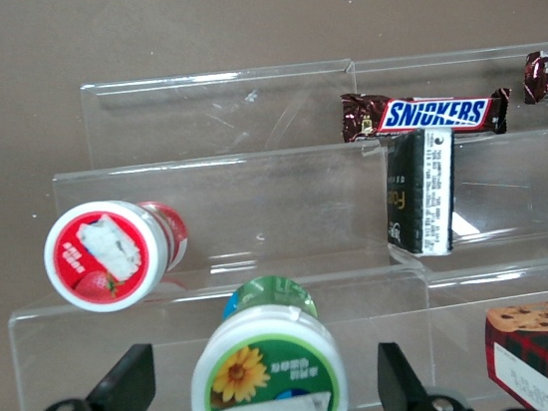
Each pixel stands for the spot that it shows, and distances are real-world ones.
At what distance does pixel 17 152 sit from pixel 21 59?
0.082 m

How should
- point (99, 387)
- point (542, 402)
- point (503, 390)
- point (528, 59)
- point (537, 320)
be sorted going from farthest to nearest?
point (528, 59) → point (503, 390) → point (537, 320) → point (542, 402) → point (99, 387)

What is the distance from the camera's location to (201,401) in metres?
0.126

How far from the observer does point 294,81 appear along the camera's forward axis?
0.357 meters

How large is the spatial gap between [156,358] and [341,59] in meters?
0.294

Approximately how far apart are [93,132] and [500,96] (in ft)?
1.170

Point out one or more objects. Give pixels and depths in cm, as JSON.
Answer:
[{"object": "green gum", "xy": [268, 391], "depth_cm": 12.6}]

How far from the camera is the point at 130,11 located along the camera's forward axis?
354 mm

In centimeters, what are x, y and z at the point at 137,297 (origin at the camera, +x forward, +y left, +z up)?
(18.8, 6.6, -4.5)

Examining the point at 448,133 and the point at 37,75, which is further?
the point at 37,75

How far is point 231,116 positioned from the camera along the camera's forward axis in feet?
1.168

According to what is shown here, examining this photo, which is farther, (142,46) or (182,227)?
(142,46)

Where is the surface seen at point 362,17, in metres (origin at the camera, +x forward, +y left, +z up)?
(0.359, -0.083, 0.176)

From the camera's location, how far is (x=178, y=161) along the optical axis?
35.5cm

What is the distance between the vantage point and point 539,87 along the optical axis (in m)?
0.321

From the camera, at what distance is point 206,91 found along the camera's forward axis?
1.167 feet

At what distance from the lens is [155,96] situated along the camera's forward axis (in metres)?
0.355

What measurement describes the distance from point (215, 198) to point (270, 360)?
24.1 cm
